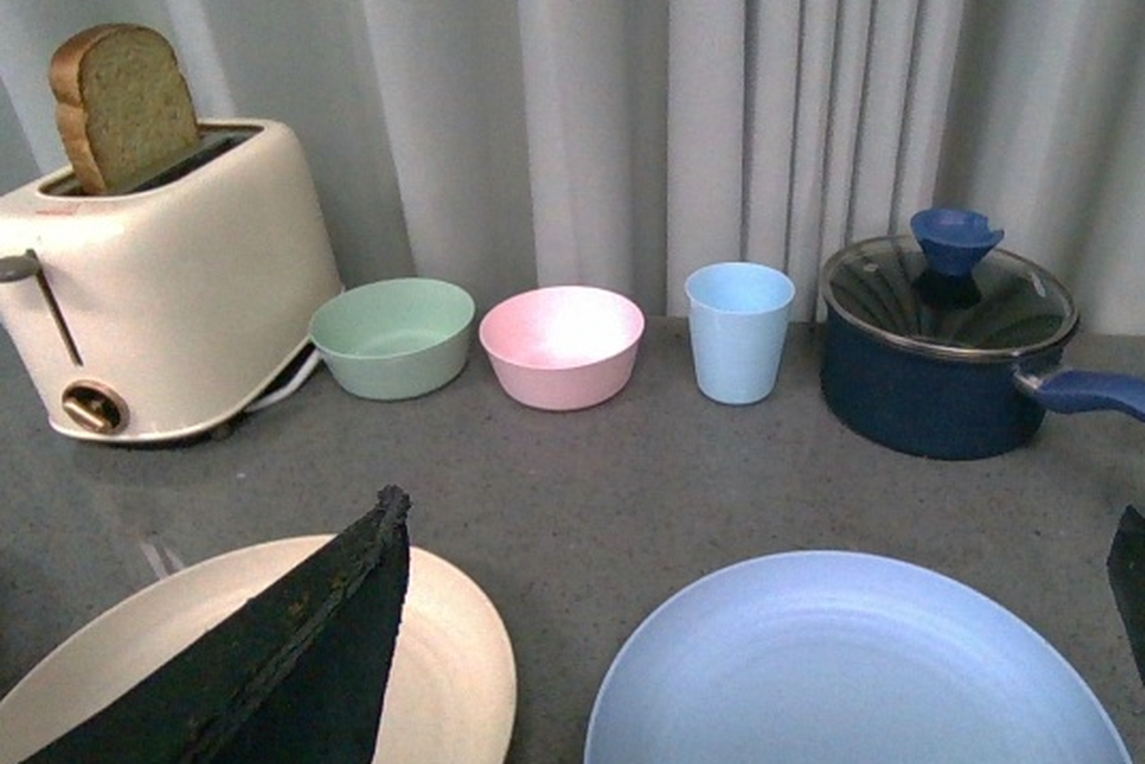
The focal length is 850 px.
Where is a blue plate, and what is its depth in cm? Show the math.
Location: (864, 715)
Endpoints: (598, 695), (1094, 695)
Span in pixels = 1094 − 598 = 496 px
Physical span ≈ 22.1 cm
Depth = focal length × physical span ÷ span in pixels = 850 × 22.1 ÷ 496 = 37.9 cm
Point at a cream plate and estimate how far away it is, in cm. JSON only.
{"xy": [459, 681], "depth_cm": 39.0}
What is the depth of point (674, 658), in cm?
39.9
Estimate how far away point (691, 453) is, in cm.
56.8
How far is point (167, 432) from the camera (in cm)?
53.9
